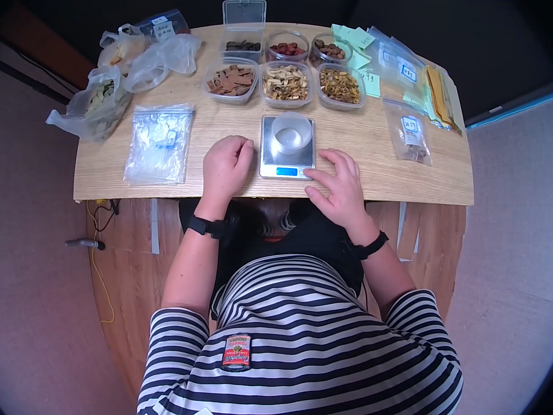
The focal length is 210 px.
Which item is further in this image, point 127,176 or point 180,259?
point 127,176

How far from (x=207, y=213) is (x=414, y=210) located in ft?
4.24

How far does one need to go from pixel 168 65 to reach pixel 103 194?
35.7 cm

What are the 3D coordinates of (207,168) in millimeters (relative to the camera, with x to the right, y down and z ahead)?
(-124, -71, 367)

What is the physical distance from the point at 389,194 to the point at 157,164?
1.692 feet

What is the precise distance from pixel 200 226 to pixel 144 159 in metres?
0.22

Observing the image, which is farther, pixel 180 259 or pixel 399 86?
pixel 399 86

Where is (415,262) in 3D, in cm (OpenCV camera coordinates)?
(94.9, 35.7, 118.0)

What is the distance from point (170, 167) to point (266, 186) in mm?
204

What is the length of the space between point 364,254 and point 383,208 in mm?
903

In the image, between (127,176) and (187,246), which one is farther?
(127,176)

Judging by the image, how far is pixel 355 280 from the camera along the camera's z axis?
550 millimetres

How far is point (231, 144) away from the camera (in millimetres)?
351

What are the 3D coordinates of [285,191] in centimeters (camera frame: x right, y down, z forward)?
(1.7, -3.2, 42.1)

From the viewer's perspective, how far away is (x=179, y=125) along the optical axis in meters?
0.40

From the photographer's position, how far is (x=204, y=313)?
0.35 m

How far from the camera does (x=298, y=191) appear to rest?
16.70 inches

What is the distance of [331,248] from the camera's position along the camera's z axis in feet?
1.88

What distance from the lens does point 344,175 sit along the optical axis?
367mm

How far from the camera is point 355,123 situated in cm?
43.3

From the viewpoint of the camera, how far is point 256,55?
40.9 centimetres
